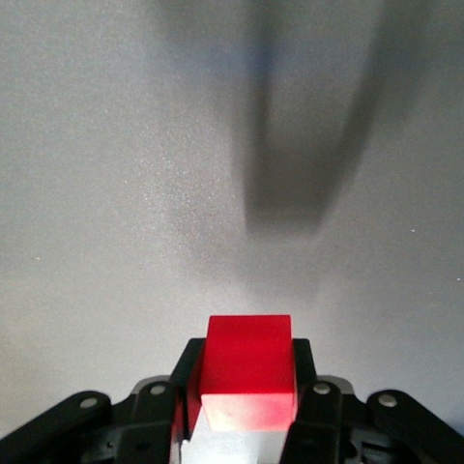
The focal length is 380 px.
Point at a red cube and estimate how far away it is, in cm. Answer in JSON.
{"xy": [246, 387], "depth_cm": 13.2}
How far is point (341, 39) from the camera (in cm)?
12.9
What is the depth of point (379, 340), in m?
0.278
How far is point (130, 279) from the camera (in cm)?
22.4
